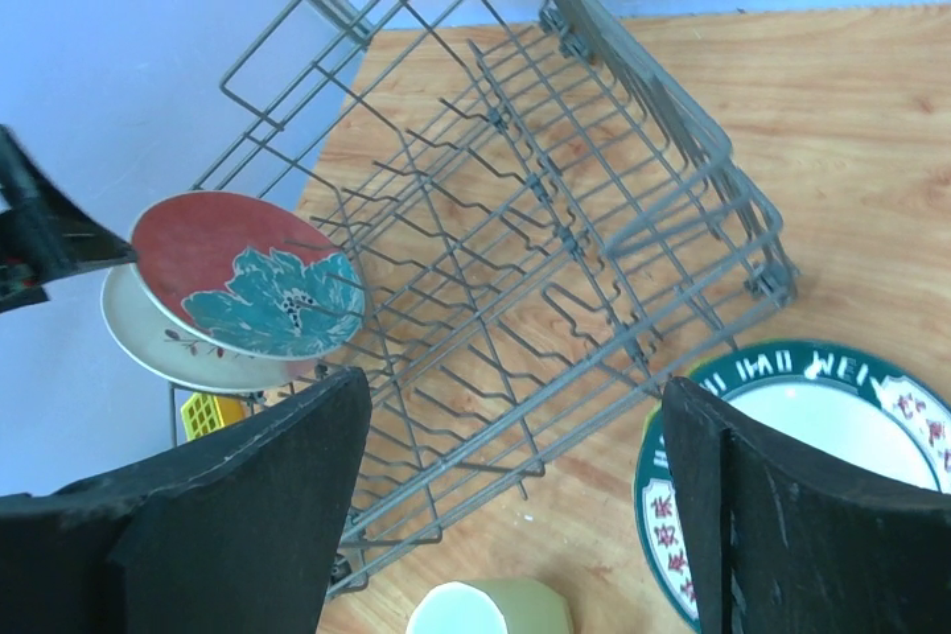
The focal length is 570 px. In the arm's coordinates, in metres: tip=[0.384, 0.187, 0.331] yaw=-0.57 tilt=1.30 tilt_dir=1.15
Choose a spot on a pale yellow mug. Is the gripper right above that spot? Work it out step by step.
Pale yellow mug: at (493, 606)
Spot straight below the gripper: (742, 483)
Error right in the picture ≈ -0.138 m
Error up in the picture ≈ -0.076 m
Picture right, in the arm's axes = (cos(yaw), sin(yaw)) = (cos(-0.57), sin(-0.57)) = (0.842, -0.540)
Picture up, in the arm's axes = (-sin(yaw), cos(yaw)) = (0.540, 0.842)
Move = error right × picture right + error up × picture up = -0.138 × (0.842, -0.540) + (-0.076) × (0.540, 0.842) = (-0.157, 0.011) m
Goal = tip + move = (0.384, 0.187) + (-0.157, 0.011) = (0.227, 0.198) m
Distance to move = √((-0.157)² + 0.011²) = 0.157 m
Lined up (within 0.02 m)? 0.157 ≥ 0.02, so no
